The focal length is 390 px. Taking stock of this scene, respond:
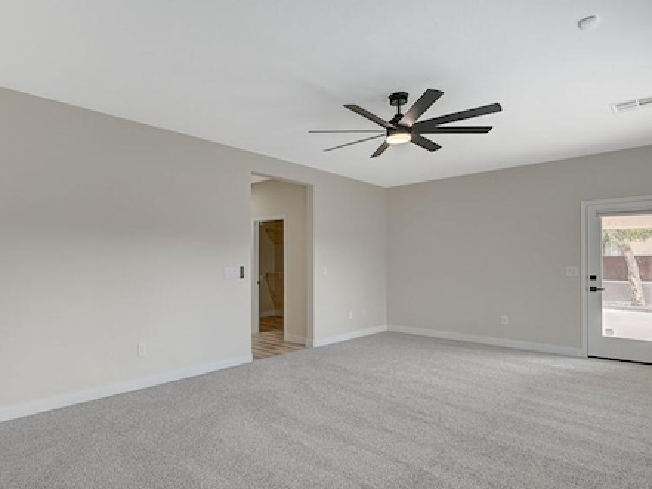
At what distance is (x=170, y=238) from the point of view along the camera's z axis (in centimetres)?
413

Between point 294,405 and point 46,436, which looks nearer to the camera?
point 46,436

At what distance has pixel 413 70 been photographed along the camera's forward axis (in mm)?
3129

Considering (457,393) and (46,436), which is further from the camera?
(457,393)

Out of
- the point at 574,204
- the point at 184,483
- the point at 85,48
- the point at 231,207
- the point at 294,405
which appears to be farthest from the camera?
the point at 574,204

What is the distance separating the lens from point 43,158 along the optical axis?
125 inches

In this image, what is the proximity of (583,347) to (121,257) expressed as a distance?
6.01m

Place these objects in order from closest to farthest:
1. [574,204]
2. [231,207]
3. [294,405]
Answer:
[294,405] → [231,207] → [574,204]

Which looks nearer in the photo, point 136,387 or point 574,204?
point 136,387

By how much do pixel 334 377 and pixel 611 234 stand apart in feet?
13.7

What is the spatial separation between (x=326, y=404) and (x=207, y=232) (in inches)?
91.8

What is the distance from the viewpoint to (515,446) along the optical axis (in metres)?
2.93

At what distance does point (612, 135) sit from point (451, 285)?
9.68 ft

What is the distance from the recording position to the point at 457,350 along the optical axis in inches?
236

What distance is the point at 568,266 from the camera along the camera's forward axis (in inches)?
237

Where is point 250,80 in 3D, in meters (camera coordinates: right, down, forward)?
(-0.62, -1.30, 3.15)

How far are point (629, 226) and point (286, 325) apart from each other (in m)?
4.86

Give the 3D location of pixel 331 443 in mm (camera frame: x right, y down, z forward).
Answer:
(24, 1417, 2772)

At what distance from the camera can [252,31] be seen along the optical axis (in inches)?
98.1

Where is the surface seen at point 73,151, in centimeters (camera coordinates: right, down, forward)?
(-233, -86, 336)

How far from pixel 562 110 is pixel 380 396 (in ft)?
10.5

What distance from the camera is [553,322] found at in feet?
20.0

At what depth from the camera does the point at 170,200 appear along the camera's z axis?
414 centimetres
